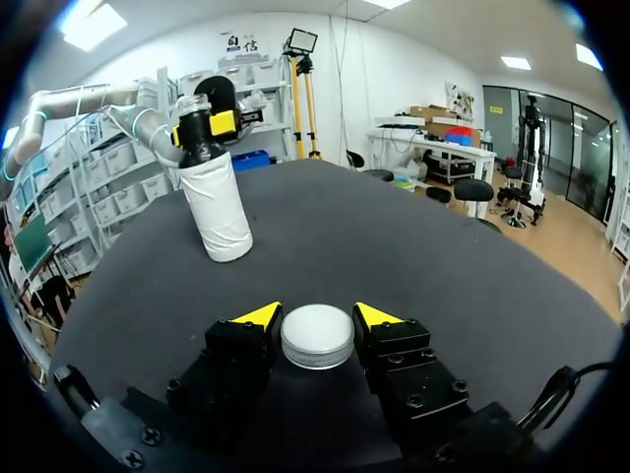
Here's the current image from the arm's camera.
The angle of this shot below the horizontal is 30 degrees.
